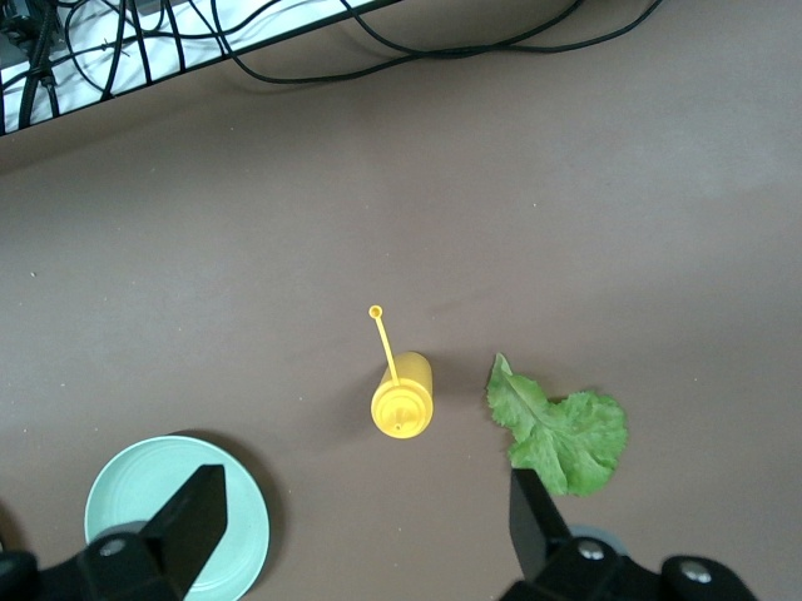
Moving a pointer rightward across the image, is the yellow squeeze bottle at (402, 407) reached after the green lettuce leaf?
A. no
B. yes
A. no
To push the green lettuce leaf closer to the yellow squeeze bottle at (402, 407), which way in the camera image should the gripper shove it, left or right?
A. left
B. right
A. left
